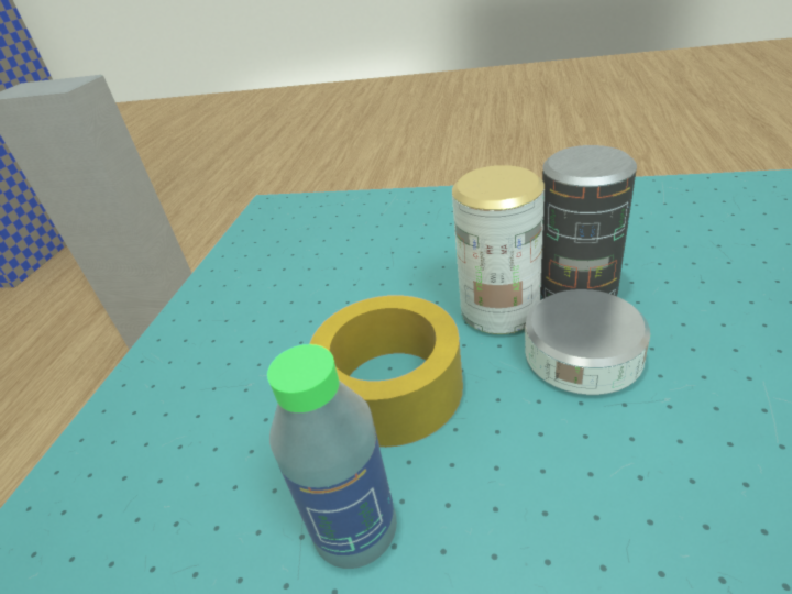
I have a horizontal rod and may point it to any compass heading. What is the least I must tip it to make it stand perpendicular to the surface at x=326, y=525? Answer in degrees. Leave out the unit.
0

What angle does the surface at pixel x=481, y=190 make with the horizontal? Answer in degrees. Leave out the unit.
0

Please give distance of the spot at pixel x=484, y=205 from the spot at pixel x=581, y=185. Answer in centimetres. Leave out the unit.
7

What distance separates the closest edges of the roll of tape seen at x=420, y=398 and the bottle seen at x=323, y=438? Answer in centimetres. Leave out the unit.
3

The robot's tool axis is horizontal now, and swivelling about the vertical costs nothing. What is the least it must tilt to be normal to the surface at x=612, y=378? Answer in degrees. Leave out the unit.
0

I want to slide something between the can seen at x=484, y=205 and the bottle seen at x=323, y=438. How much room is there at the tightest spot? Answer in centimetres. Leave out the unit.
16

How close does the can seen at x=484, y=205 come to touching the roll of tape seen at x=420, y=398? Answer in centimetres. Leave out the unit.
3

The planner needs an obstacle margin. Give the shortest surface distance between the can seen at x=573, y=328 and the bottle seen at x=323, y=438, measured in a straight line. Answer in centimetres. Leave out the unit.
14

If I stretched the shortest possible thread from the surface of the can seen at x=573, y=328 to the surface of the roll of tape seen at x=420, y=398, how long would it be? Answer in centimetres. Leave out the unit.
5

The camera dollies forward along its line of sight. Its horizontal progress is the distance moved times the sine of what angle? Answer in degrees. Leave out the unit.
53

